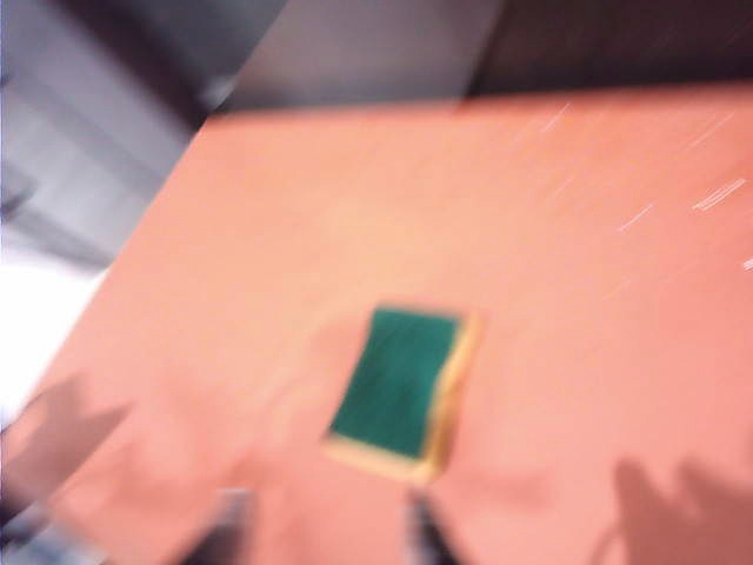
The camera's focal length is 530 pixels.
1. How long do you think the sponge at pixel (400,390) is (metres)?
Maybe 0.108 m.
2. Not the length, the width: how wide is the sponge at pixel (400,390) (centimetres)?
Maybe 6.9 cm.
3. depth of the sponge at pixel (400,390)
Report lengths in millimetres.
Roughly 332 mm from the viewpoint.
